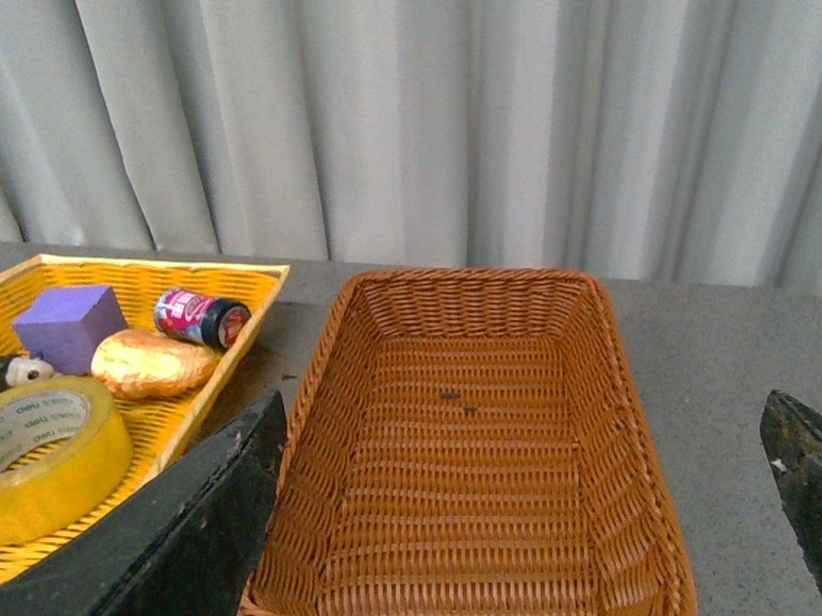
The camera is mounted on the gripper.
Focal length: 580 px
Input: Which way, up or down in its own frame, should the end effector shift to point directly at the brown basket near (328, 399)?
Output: down
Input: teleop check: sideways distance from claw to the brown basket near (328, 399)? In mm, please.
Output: left by 112 millimetres
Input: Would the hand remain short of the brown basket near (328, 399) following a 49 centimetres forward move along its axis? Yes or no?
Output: no
